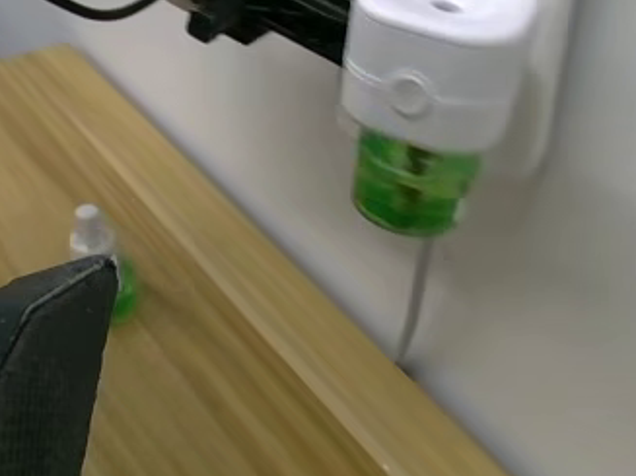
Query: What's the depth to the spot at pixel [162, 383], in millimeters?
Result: 435 millimeters
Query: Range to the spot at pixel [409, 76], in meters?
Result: 0.241 meters
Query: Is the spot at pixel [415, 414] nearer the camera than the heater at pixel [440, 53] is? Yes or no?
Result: no
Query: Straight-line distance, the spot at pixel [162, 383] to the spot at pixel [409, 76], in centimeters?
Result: 26.4 centimeters
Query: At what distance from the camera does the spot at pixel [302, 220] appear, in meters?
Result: 0.523 meters
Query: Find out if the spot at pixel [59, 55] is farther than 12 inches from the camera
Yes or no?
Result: yes
